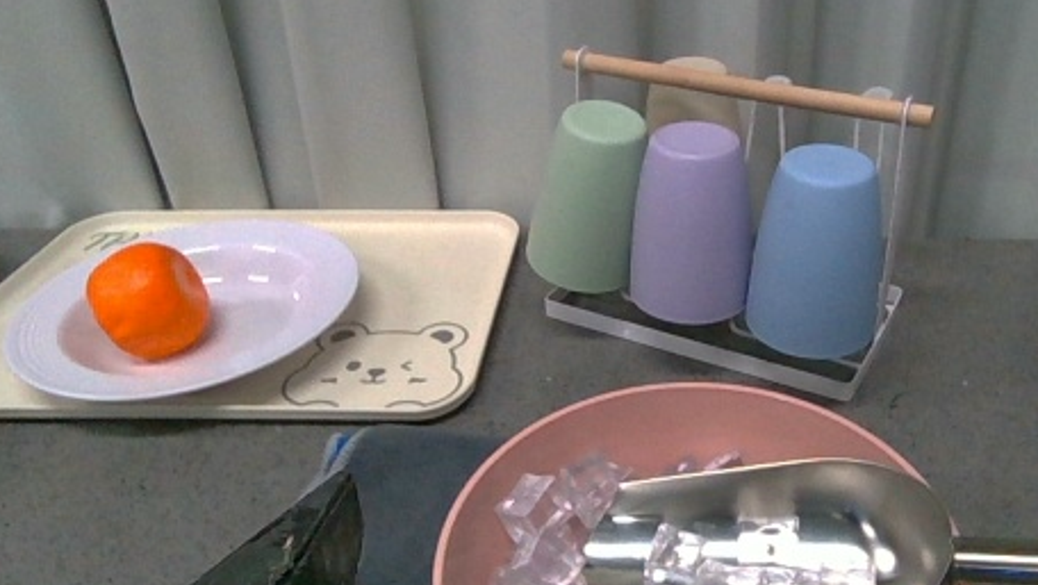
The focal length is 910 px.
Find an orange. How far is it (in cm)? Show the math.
Location: (146, 292)
Endpoints: (123, 248), (176, 354)
Span in the image = √((176 − 123)² + (354 − 248)²) = 119 px
Actual span ≈ 7.7 cm
Distance = focal length × actual span / span in the image = 910 × 7.7 / 119 = 58.9 cm
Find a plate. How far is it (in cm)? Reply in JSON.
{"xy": [278, 276], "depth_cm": 70.3}
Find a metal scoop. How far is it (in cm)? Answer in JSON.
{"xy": [854, 522], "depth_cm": 35.0}
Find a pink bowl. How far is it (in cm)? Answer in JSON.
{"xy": [647, 429], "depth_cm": 42.8}
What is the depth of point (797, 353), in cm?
53.3
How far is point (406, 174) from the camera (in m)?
0.76
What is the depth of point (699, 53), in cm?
70.0
